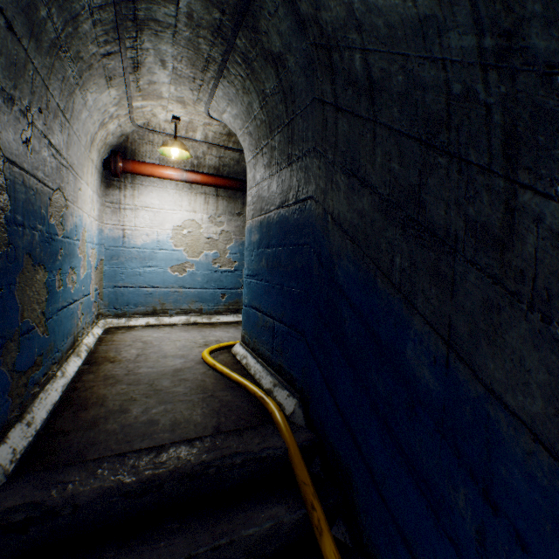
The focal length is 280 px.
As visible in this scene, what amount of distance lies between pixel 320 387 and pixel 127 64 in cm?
336

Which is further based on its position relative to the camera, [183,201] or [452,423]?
[183,201]

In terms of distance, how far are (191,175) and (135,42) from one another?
6.74 feet

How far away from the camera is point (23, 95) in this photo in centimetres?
162

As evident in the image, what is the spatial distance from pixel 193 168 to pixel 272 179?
2.62 m

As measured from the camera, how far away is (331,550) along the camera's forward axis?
1327 millimetres

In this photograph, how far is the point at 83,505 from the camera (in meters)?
1.25

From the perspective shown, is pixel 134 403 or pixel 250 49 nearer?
pixel 134 403

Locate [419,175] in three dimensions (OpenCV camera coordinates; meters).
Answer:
(0.58, -0.43, 1.16)

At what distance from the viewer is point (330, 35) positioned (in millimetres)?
1565

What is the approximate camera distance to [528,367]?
32.2 inches

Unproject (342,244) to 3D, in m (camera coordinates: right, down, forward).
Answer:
(0.37, -0.21, 1.62)

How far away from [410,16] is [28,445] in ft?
8.97

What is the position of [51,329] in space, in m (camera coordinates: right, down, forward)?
(-1.79, 0.40, 2.20)

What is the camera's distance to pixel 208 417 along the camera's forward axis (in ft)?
6.52

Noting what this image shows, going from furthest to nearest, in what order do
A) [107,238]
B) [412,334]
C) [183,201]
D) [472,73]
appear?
1. [183,201]
2. [107,238]
3. [412,334]
4. [472,73]

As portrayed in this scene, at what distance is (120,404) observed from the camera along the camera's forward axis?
82.9 inches

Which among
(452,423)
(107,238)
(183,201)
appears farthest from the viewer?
(183,201)

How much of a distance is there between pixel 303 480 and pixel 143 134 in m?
4.63

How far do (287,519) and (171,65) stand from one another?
3.86 metres

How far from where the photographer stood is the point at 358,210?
1506 millimetres

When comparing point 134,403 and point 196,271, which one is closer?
point 134,403

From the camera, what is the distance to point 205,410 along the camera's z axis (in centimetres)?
209
